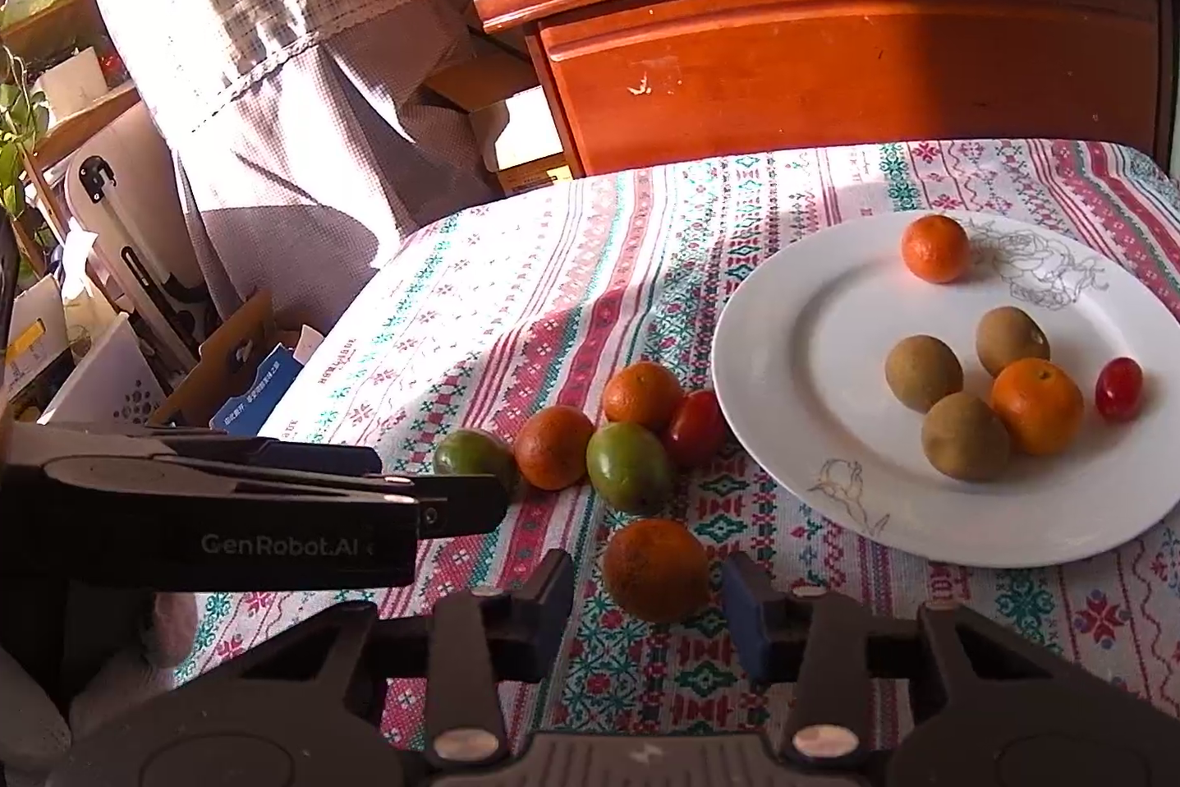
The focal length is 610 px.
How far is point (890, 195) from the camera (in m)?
0.323
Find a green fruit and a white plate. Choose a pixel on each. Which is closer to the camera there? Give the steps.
Green fruit: at (627, 459), depth ≈ 20.1 cm
White plate: at (805, 338), depth ≈ 24.5 cm
Compare the depths: 20.1 < 24.5
Closer to the camera: green fruit
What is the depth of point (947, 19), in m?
0.284
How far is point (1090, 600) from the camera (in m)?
0.139
